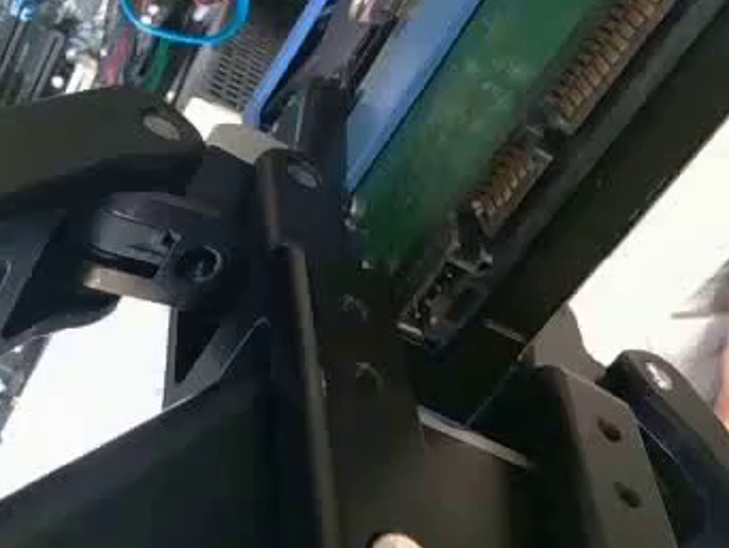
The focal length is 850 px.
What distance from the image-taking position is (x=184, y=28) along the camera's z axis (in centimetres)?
40.7

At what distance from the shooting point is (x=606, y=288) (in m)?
0.558

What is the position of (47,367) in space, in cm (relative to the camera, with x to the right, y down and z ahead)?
(-21.0, 6.2, 56.5)

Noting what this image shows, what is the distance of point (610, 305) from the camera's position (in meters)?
0.567

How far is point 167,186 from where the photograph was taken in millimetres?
107

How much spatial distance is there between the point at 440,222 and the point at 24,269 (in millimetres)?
53

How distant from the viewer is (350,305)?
0.304 feet

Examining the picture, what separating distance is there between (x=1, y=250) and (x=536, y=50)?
0.070m

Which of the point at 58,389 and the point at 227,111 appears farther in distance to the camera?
the point at 58,389

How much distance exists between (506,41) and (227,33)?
0.774 ft

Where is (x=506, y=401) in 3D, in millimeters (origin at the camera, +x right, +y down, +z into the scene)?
(19, 17, 115)

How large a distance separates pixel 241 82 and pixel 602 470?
0.259 meters

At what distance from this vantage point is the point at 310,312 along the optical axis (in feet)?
0.289

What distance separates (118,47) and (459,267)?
294mm

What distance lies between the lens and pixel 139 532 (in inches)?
2.69

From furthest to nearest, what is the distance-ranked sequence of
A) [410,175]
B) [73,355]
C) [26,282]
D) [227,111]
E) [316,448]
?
[73,355], [227,111], [410,175], [26,282], [316,448]

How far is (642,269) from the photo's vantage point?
549 millimetres

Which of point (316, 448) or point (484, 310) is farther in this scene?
point (484, 310)

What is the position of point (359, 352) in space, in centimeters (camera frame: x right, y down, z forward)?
(-0.1, 0.8, 8.7)

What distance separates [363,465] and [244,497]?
0.011 m

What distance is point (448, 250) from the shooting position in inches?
4.42

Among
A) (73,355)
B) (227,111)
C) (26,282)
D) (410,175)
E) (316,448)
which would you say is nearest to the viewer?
(316,448)

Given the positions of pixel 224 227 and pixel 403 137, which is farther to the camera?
pixel 403 137
